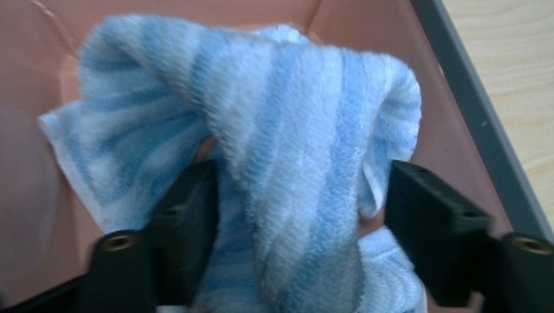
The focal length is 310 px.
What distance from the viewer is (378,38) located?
18.0 centimetres

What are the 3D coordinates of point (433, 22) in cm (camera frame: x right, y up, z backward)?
(7.3, 6.3, -14.7)

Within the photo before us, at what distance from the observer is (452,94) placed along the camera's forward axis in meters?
0.143

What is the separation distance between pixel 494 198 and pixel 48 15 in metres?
0.228

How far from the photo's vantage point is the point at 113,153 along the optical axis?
0.103 m

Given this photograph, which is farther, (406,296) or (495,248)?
(406,296)

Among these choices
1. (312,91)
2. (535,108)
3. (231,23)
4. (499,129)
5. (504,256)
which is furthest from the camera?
(535,108)

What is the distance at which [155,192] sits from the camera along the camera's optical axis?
11.1cm

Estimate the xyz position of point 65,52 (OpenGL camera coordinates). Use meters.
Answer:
(-0.121, 0.059, -0.178)

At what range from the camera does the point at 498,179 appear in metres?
0.129

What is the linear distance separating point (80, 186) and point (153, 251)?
0.103 meters

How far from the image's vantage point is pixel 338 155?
81 millimetres

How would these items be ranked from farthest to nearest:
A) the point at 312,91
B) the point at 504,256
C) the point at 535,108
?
the point at 535,108 → the point at 312,91 → the point at 504,256

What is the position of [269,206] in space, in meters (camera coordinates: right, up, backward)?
(-0.002, -0.013, -0.080)

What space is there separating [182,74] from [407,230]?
0.243 ft

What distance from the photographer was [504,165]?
12.7cm

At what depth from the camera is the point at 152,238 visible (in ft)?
0.214

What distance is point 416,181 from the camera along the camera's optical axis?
0.280 ft

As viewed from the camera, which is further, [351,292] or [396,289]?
[396,289]

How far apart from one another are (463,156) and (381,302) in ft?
0.244

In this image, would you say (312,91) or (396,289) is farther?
(396,289)

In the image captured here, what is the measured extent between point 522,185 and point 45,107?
218 millimetres
